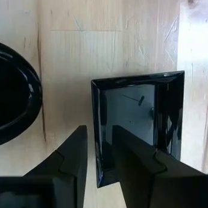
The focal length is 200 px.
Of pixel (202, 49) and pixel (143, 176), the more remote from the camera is pixel (202, 49).
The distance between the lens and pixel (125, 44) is 12.1 cm.
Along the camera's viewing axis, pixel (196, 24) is 14.3 cm out.
